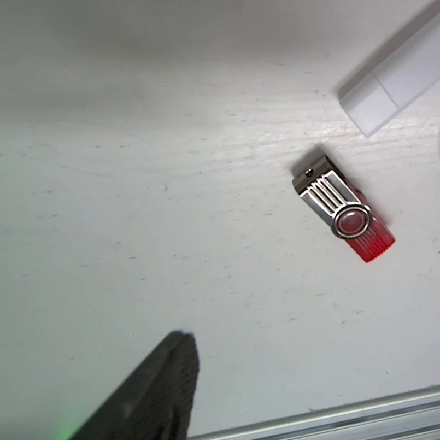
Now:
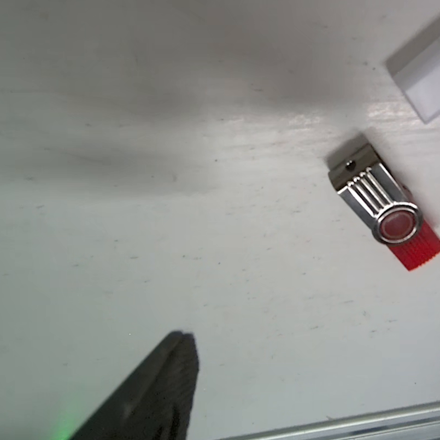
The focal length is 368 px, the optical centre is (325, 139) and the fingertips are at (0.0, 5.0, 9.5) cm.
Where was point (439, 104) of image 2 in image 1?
[376, 122]
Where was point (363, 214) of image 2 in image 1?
[322, 214]
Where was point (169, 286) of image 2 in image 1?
[162, 283]
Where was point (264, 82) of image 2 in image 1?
[237, 108]
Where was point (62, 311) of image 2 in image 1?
[69, 308]
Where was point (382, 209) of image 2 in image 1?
[337, 208]
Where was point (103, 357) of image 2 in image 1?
[104, 352]
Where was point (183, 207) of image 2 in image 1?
[173, 213]
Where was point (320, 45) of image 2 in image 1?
[279, 78]
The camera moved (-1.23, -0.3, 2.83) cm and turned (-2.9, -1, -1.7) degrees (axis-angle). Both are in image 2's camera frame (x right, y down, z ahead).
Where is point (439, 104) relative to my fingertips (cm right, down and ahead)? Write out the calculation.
Same point in image 1: (376, 122)
Lens distortion: small
Corrected for the turn = (376, 122) rotated by (2.9, 1, 1.7) degrees = (384, 105)
Disparity in x = 384 − 439 = -55 px
Pixels from centre = 384 − 325 = 59 px
Depth = (focal length × move right − pixels from centre × move ahead) / disparity = (368 × (-1.23) − 59 × 2.83) / (-55) = (-452.64 − 166.97) / (-55) = -619.61 / (-55) = 11.3 cm
Right of the camera = (x − centre x) × depth / focal length = (439 − 325) × 11.3 / 368 = 3.5 cm
Down from the camera = (y − centre y) × depth / focal length = (104 − 139) × 11.3 / 368 = -1.1 cm
From the fingertips = (right, down, depth) − fingertips = (3.5, -1.1, 11.3) − (0.0, 5.0, 9.5) = (3.5, -6.1, 1.8) cm
Between the fingers? no
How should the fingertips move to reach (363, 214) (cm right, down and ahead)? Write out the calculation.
Same point in image 1: (322, 214)
Lens distortion: small
Corrected for the turn = (322, 214) rotated by (2.9, 1, 1.7) degrees = (326, 195)
Disparity in x = 326 − 363 = -37 px
Pixels from centre = 326 − 325 = 1 px
Depth = (focal length × move right − pixels from centre × move ahead) / disparity = (368 × (-1.23) − 1 × 2.83) / (-37) = (-452.64 − 2.83) / (-37) = -455.47 / (-37) = 12.3 cm
Right of the camera = (x − centre x) × depth / focal length = (363 − 325) × 12.3 / 368 = 1.3 cm
Down from the camera = (y − centre y) × depth / focal length = (214 − 139) × 12.3 / 368 = 2.5 cm
From the fingertips = (right, down, depth) − fingertips = (1.3, 2.5, 12.3) − (0.0, 5.0, 9.5) = (1.3, -2.5, 2.8) cm
Between the fingers? no
